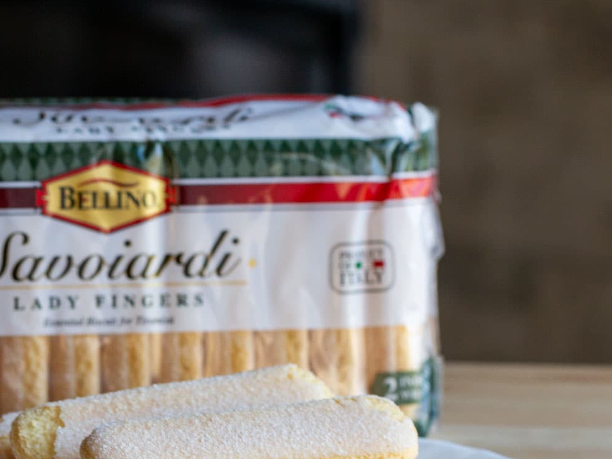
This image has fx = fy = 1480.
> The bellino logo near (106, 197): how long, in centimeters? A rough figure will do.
6 cm
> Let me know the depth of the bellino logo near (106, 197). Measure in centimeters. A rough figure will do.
61 cm
